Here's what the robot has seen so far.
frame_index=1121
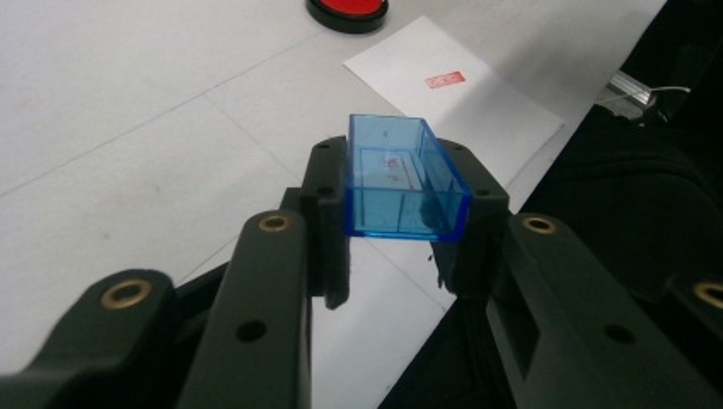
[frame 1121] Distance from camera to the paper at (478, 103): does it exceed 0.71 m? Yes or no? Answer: No
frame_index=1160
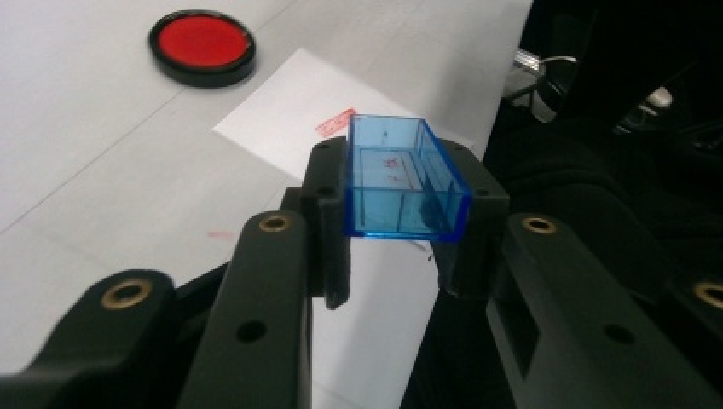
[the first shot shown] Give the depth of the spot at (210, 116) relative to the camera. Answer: 0.230 m
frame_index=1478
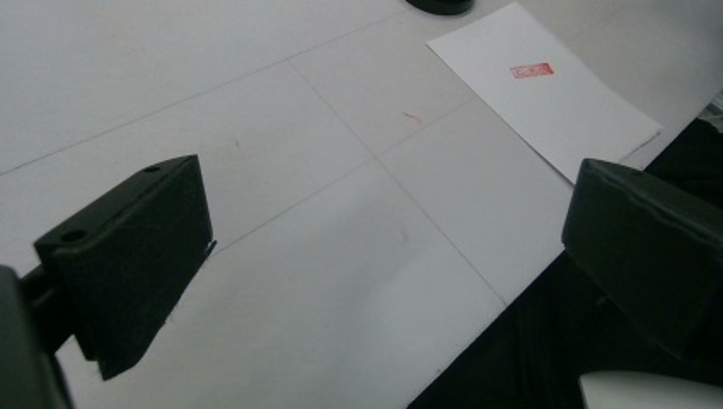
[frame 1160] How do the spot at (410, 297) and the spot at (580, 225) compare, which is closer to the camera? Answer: The spot at (410, 297)
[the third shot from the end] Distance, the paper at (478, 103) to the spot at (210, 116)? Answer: 0.196 m
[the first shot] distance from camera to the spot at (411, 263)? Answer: 0.209 m
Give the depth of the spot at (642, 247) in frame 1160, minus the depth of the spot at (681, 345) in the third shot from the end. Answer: 0.171 m
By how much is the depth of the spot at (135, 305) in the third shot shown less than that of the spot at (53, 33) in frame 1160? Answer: 0.176 m
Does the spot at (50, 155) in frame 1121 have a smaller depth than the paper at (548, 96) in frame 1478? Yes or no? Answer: Yes
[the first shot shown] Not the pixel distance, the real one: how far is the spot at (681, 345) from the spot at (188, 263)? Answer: 0.185 m
